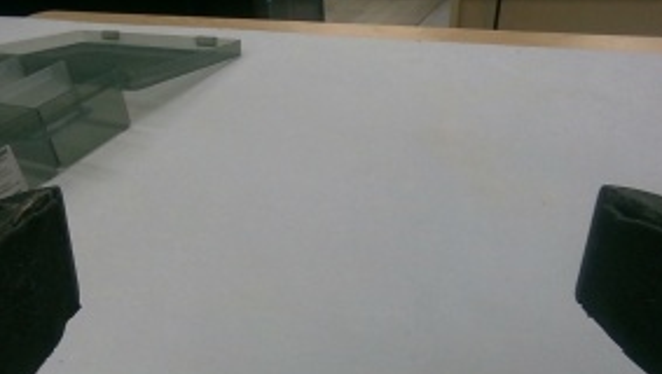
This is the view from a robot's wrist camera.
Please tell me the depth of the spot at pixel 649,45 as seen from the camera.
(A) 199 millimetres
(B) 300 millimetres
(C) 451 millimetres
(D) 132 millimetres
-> (C)
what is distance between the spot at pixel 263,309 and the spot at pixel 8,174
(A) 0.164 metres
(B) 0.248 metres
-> (A)
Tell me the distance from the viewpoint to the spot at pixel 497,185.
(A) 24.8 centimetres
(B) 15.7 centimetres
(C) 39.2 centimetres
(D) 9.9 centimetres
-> (A)
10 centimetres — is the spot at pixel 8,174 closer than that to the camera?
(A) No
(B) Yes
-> (A)
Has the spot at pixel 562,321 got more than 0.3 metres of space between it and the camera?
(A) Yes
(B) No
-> (B)
